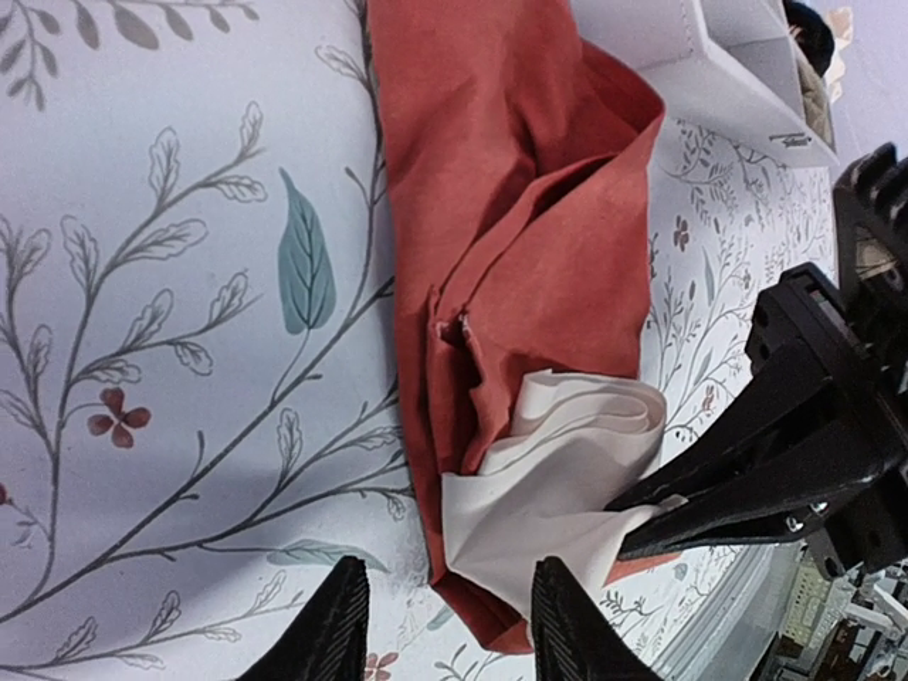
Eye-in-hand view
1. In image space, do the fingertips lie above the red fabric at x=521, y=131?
No.
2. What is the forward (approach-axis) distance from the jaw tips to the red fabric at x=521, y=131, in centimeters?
For the fingertips to be even with the red fabric at x=521, y=131, the arm must advance 7.7 centimeters.
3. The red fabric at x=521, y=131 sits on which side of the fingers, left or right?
Relative to my fingers, the red fabric at x=521, y=131 is on my right.
